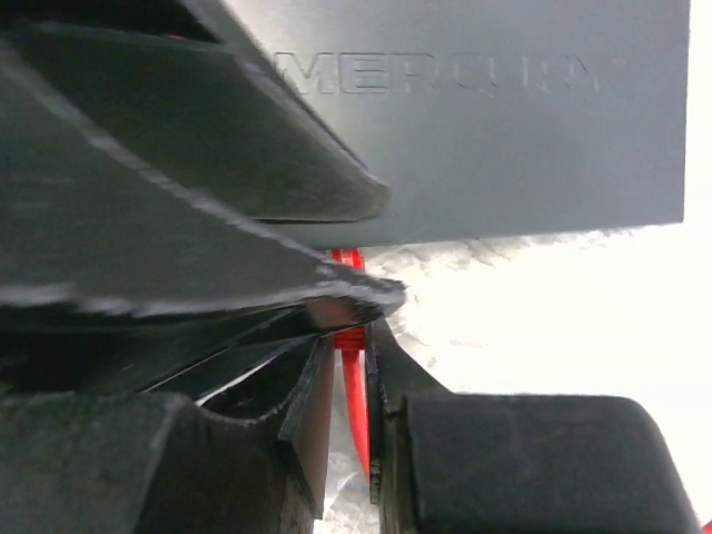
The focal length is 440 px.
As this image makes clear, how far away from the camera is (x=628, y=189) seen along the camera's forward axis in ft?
0.492

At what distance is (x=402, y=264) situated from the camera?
6.21 inches

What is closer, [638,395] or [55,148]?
[55,148]

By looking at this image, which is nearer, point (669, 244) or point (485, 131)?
point (485, 131)

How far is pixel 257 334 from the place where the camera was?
8.2 centimetres

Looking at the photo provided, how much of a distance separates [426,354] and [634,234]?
0.318ft

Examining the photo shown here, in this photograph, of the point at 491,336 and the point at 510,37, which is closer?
the point at 510,37

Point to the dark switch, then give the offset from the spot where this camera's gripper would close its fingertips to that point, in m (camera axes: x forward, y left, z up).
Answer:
(478, 122), offset (-0.011, -0.042, 0.063)

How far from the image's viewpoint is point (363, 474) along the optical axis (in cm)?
16.3

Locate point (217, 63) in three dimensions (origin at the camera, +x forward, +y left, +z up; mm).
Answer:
(68, 23, 32)

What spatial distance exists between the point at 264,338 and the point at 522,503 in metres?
0.069

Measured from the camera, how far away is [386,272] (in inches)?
6.18

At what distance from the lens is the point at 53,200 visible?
0.035m

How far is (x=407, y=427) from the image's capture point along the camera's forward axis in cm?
3.5

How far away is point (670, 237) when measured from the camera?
6.96 inches

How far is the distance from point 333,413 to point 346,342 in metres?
0.038

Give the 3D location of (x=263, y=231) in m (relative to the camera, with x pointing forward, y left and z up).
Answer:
(0.062, 0.014, 0.005)

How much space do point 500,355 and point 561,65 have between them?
104 mm
